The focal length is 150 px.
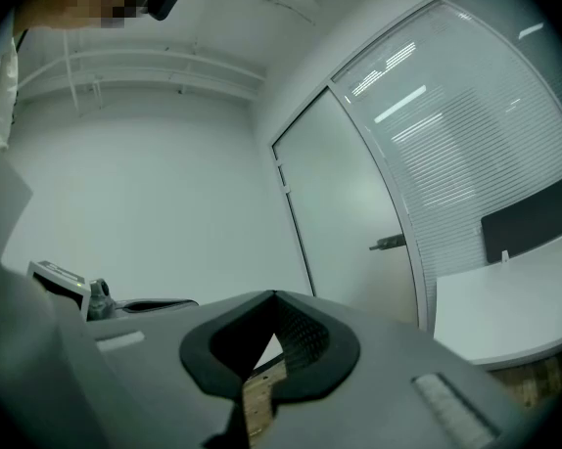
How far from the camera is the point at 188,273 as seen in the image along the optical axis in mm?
1007

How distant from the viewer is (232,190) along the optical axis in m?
1.415

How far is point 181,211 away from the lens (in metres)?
1.094

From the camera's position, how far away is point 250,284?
125.1cm

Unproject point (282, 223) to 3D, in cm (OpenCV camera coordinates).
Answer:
(1.5, -1.0, 148.4)

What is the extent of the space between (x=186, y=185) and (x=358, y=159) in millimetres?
1402

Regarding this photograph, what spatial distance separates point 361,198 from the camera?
0.892 metres

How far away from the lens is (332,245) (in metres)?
1.099

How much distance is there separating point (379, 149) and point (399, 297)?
91.0 cm

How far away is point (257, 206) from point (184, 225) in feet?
2.378

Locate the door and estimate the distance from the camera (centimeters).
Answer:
(337, 208), 104.2 centimeters

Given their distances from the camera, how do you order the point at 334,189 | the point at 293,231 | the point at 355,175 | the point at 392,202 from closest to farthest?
the point at 392,202, the point at 355,175, the point at 334,189, the point at 293,231

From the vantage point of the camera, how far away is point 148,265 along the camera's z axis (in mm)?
856

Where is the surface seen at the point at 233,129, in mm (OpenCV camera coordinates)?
(-604, -1222, 1641)

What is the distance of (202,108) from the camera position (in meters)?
1.451

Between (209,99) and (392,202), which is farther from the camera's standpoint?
(209,99)

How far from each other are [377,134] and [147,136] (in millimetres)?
1975

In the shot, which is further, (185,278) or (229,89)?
(229,89)
